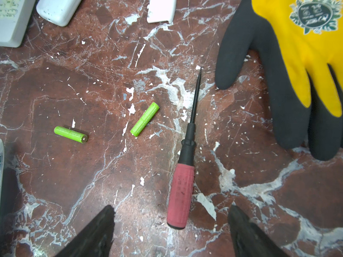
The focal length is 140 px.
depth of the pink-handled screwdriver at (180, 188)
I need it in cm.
About 13.8 cm from the camera.
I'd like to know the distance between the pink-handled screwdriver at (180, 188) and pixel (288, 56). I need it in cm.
Estimated: 15.1 cm.
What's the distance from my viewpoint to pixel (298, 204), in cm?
13.9 cm, roughly.
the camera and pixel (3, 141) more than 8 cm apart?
yep
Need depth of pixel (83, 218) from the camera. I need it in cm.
16.9 cm, roughly.
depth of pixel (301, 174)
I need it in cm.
I'd estimate 14.3 cm.
